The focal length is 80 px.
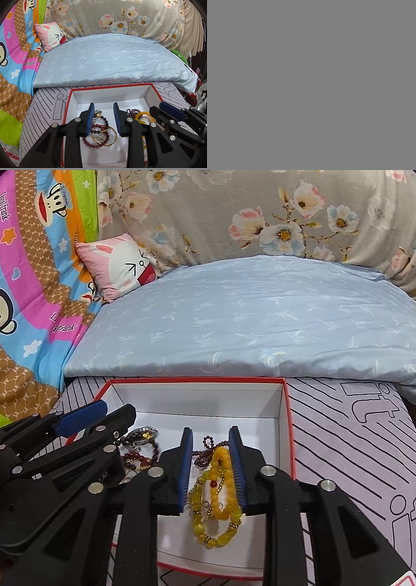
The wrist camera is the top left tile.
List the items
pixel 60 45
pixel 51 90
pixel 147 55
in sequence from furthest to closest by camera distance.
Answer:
pixel 60 45 > pixel 147 55 > pixel 51 90

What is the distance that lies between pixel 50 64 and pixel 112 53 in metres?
0.36

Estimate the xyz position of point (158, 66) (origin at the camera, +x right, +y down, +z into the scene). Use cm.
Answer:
(29.7, -9.6, 34.8)

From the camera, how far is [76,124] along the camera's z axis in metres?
0.07

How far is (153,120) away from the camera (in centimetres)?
17.5

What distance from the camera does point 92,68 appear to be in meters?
0.32

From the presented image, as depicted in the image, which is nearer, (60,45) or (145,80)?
(145,80)

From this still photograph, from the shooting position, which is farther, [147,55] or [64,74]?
[147,55]

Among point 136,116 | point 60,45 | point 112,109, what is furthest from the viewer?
point 60,45

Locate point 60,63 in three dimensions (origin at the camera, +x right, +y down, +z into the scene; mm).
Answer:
(-220, -105, 359)

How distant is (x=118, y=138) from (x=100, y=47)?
0.54 metres

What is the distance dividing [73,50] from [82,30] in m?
0.50

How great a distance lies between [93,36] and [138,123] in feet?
3.12

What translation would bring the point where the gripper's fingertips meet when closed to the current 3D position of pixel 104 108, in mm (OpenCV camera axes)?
(4, 36, 90)

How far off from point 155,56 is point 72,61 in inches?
21.76

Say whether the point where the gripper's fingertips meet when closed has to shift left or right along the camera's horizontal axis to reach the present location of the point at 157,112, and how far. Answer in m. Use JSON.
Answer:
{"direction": "right", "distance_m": 0.080}

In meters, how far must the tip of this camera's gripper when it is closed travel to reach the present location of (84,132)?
0.07

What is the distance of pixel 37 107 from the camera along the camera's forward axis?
208mm

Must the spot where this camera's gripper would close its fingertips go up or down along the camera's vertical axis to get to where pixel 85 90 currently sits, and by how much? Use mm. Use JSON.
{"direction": "up", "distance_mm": 20}

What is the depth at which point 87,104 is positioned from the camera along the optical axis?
23.3 cm

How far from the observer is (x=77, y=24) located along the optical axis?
0.71m

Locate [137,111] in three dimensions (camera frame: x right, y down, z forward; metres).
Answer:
(0.096, 0.078, 0.198)

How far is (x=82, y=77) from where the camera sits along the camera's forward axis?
0.27m

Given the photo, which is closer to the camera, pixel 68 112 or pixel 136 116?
pixel 68 112

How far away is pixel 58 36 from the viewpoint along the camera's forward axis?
0.62 metres

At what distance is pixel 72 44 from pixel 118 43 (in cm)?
42.4

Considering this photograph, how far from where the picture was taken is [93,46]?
54.9cm
